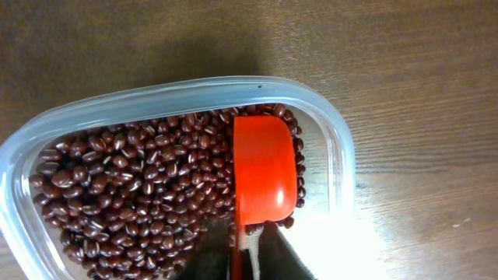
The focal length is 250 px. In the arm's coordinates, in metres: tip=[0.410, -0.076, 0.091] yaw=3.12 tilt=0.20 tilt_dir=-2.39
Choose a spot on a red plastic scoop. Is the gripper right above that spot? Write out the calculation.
Red plastic scoop: at (263, 150)
Going straight down, the gripper lands at: (233, 174)
Offset right in the image ≈ 0.014 m
Offset up in the image ≈ 0.018 m
Image right, in the arm's axes = (cos(yaw), sin(yaw)) = (cos(3.12), sin(3.12)) = (-1.000, 0.022)
Image up, in the arm's axes = (-sin(yaw), cos(yaw)) = (-0.022, -1.000)
Move = offset right × image right + offset up × image up = 0.014 × (-1.000, 0.022) + 0.018 × (-0.022, -1.000) = (-0.014, -0.018) m
New position = tip + move = (0.410, -0.076) + (-0.014, -0.018) = (0.396, -0.094) m
Length of the move = √((-0.014)² + (-0.018)²) = 0.023 m
Lined up (within 0.02 m)? 0.023 ≥ 0.02, so no
